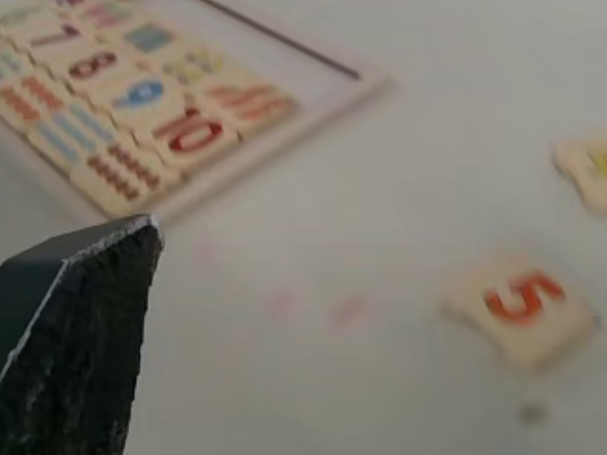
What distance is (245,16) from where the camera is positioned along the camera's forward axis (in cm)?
34.1

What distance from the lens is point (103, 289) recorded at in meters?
0.085

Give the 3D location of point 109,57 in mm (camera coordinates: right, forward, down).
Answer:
(-85, 325, -74)

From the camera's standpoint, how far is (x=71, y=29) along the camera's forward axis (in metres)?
0.347

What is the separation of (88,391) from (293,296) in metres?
0.144

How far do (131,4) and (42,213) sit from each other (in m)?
0.140

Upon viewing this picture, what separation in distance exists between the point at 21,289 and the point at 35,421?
0.51 inches

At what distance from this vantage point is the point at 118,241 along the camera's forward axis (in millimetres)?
92

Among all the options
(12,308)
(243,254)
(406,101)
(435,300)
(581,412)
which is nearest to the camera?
(12,308)

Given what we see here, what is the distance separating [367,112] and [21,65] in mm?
160

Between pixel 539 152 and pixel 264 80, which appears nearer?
pixel 539 152

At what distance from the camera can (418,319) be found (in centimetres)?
20.7

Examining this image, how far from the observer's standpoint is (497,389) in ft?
0.614

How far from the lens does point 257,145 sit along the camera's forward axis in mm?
272

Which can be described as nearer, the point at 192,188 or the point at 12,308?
the point at 12,308

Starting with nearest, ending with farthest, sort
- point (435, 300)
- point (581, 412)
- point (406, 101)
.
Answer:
point (581, 412) → point (435, 300) → point (406, 101)

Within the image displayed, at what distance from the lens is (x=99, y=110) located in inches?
11.73

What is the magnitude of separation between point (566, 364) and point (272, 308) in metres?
0.083

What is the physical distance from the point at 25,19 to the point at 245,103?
0.143 metres

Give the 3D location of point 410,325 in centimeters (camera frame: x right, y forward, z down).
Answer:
(3.0, 20.6, 2.7)

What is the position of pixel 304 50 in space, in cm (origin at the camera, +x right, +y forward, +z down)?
(0.0, 31.4, -7.5)

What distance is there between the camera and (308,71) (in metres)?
0.302

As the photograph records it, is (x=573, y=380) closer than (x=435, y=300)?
Yes
